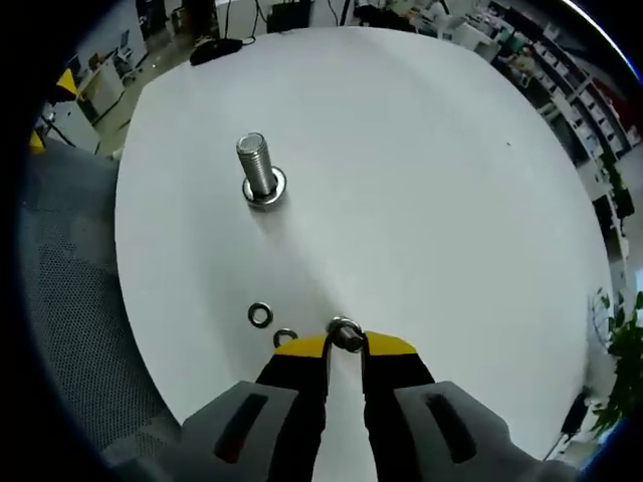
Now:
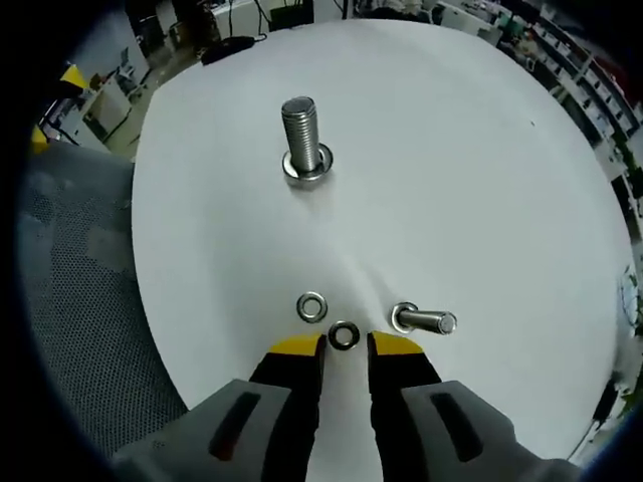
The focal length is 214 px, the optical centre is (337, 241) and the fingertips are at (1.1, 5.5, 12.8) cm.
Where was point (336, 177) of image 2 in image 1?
[291, 200]
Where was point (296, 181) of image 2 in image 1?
[254, 204]
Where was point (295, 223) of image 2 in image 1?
[252, 241]
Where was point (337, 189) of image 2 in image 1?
[291, 211]
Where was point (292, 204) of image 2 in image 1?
[251, 223]
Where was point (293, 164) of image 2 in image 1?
[252, 188]
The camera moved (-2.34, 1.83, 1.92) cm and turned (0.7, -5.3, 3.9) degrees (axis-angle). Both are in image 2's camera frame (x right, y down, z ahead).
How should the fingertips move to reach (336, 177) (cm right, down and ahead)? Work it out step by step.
Match in image 1: (291, 200)
Lens distortion: small
Without the rotation = (291, 200) rotated by (-0.7, 5.3, -3.9) degrees = (309, 206)
Parallax in y = 206 - 177 = 29 px
Pixels from centre = 206 - 241 = -35 px
Depth = (focal length * move down - pixels from centre * move ahead) / parallax = (214 * 1.83 - (-35) * 1.92) / 29 = (391.62 - (-67.2)) / 29 = 458.82 / 29 = 15.8 cm
Right of the camera: about -0.1 cm
Down from the camera: about -4.9 cm
From the fingertips = (right, down, depth) - fingertips = (-0.1, -4.9, 15.8) - (1.1, 5.5, 12.8) = (-1.2, -10.4, 3.0) cm
Between the fingers? no
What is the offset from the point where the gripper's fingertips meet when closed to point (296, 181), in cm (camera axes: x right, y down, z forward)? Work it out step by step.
Match in image 1: (254, 204)
Lens distortion: small
Without the rotation = (254, 204) rotated by (-0.7, 5.3, -3.9) degrees = (274, 213)
Parallax in y = 213 - 181 = 32 px
Pixels from centre = 213 - 241 = -28 px
Depth = (focal length * move down - pixels from centre * move ahead) / parallax = (214 * 1.83 - (-28) * 1.92) / 32 = (391.62 - (-53.76)) / 32 = 445.38 / 32 = 13.9 cm
Right of the camera: about -2.8 cm
Down from the camera: about -4.1 cm
From the fingertips = (right, down, depth) - fingertips = (-2.8, -4.1, 13.9) - (1.1, 5.5, 12.8) = (-3.9, -9.6, 1.1) cm
Between the fingers? no
